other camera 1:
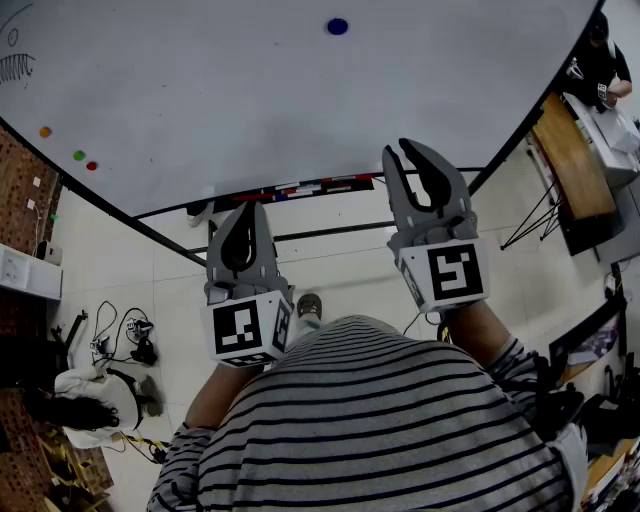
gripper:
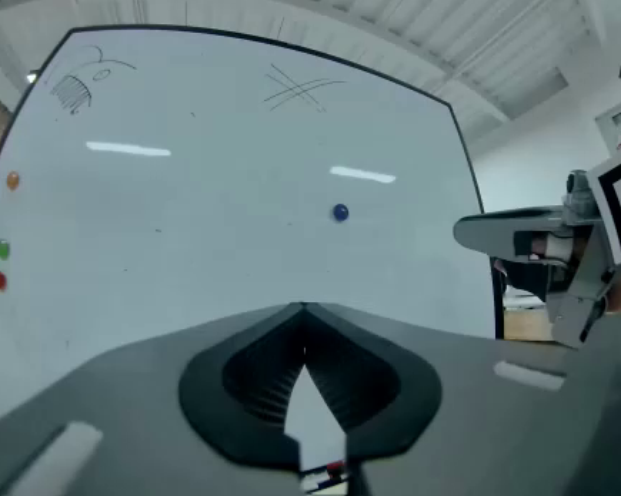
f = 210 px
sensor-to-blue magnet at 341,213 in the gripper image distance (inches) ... 14
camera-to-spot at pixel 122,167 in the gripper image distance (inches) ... 10
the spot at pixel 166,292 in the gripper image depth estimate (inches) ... 10
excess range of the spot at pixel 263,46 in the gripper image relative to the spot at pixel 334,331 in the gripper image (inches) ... 10
